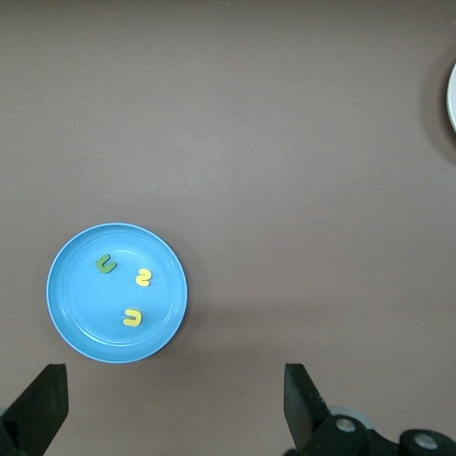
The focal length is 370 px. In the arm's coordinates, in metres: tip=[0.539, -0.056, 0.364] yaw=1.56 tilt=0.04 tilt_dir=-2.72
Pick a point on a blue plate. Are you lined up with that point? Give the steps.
Blue plate: at (73, 323)
Where the gripper would land: (198, 262)
Error right in the image ≈ -0.182 m
Error up in the image ≈ -0.084 m
Image right, in the arm's axes = (cos(yaw), sin(yaw)) = (cos(1.56), sin(1.56)) = (0.011, 1.000)
Image up, in the arm's axes = (-sin(yaw), cos(yaw)) = (-1.000, 0.011)
Move = error right × image right + error up × image up = -0.182 × (0.011, 1.000) + (-0.084) × (-1.000, 0.011) = (0.082, -0.183) m
Target = tip + move = (0.539, -0.056) + (0.082, -0.183) = (0.621, -0.239) m
Length of the move = √(0.082² + (-0.183)²) = 0.201 m
Lined up (within 0.02 m)? 0.201 ≥ 0.02, so no
